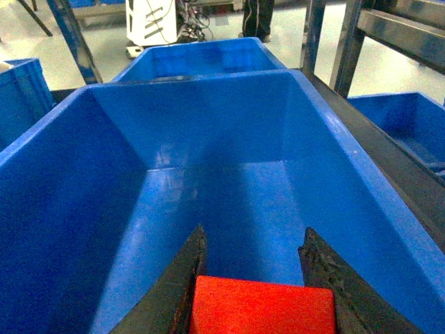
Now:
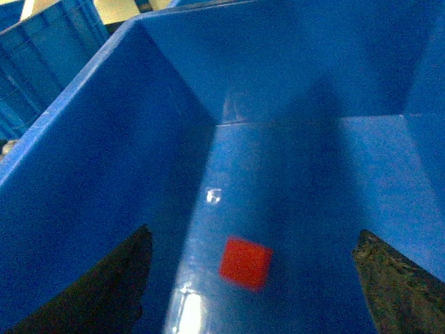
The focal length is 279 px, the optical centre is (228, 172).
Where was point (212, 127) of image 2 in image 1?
[143, 172]
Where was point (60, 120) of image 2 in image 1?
[27, 151]
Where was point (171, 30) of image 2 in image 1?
[113, 98]
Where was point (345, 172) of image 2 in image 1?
[242, 199]
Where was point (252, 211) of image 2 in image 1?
[173, 230]
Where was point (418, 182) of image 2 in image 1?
[289, 203]
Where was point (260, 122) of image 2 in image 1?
[183, 168]
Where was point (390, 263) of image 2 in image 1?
on the gripper
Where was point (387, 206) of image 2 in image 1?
[268, 219]
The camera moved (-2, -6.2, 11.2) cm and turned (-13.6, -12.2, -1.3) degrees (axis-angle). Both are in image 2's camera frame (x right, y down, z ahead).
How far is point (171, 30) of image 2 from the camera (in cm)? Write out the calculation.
Match in image 1: (113, 98)
Lens distortion: small
Corrected for the turn = (113, 98) rotated by (13.6, 12.2, 1.3) degrees = (173, 26)
Disparity in y = 26 - 30 = -4 px, too small to triangulate
Estimated depth ≈ 34.0 cm
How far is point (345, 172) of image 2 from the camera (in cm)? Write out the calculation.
Match in image 1: (242, 199)
Lens distortion: small
Corrected for the turn = (242, 199) rotated by (13.6, 12.2, 1.3) degrees = (304, 133)
Disparity in x = 304 - 345 = -41 px
Pixels from centre = 304 - 228 = 76 px
Depth = (focal length · move right - pixels from centre · move ahead) / disparity = (279 · (-2) - 76 · 11.2) / (-41) = (-558 - 851.2) / (-41) = -1409.2 / (-41) = 34.4 cm
